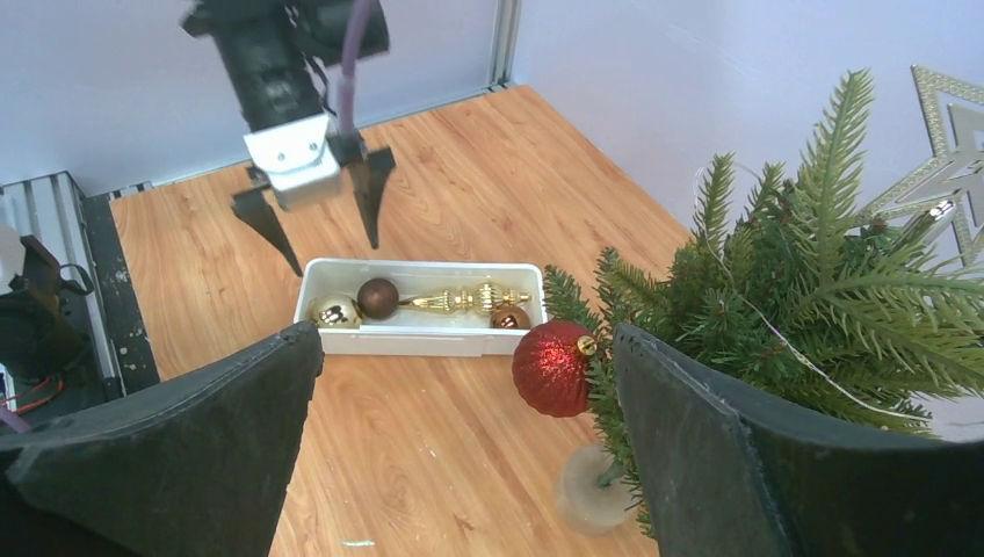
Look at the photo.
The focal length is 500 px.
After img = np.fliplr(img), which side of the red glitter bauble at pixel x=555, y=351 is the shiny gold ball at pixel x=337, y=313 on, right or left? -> Right
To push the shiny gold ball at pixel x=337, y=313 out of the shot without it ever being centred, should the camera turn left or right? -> Right
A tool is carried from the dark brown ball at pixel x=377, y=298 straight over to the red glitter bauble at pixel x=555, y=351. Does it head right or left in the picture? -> Right
